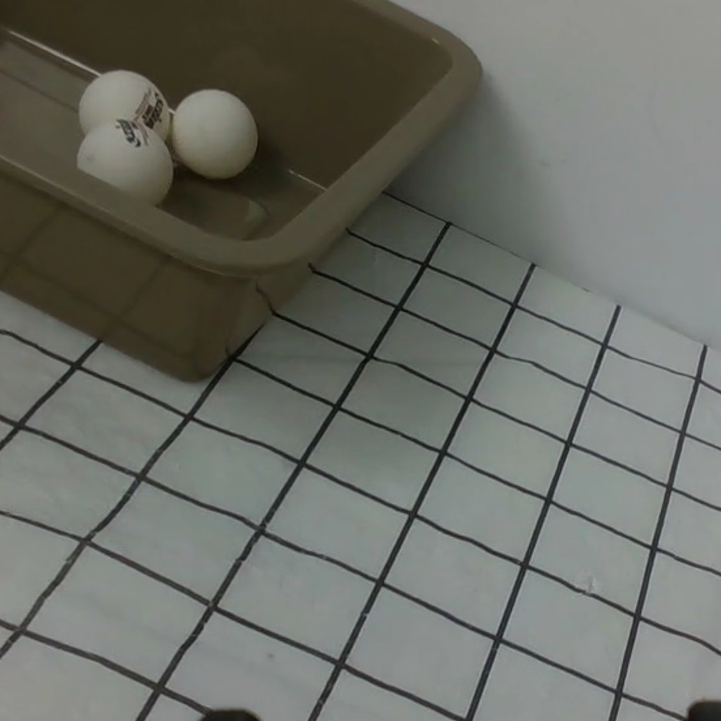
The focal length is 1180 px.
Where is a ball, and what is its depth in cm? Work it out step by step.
Location: (217, 140)
Edge pixels: (214, 90), (214, 178)
Size in the image = 178 − 90 = 88 px
True size ≈ 3.9 cm
Distance = focal length × true size ÷ size in the image = 1180 × 3.9 ÷ 88 = 52.3 cm
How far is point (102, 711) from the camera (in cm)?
36.2
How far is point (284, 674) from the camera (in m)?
0.391
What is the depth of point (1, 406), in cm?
43.2
